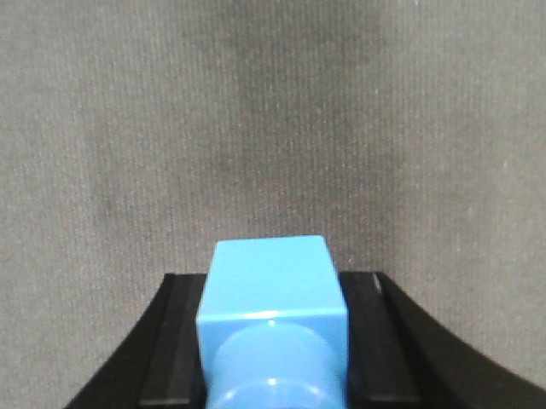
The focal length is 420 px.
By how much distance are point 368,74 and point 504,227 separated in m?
0.086

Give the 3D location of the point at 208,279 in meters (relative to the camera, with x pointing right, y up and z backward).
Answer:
(-0.014, -0.020, -0.094)

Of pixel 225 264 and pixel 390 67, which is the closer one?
pixel 225 264

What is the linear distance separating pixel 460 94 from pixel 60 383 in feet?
0.712

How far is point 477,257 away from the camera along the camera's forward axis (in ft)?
0.603

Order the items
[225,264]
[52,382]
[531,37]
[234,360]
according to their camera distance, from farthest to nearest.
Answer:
[52,382] → [531,37] → [225,264] → [234,360]

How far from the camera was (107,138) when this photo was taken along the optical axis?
18.0cm

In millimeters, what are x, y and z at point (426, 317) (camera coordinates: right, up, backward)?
(31, -26, -87)

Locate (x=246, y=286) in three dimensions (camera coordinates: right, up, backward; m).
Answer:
(-0.006, -0.021, -0.091)

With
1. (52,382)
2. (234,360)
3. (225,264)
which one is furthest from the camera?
(52,382)

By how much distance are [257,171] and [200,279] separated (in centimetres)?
8.3

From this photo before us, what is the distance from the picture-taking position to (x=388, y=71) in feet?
0.571

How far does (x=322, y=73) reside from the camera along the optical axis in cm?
17.6

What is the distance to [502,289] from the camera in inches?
7.26

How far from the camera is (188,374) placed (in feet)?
0.252

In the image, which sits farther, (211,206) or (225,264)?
(211,206)

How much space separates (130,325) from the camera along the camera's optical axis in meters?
0.193

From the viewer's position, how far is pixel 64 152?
0.597 ft

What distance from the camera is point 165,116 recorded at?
0.586 feet

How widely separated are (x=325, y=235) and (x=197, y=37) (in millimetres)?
99

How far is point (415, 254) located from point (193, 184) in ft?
0.330

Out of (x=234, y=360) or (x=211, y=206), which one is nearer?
(x=234, y=360)

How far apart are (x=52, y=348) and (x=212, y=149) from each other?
0.117 m
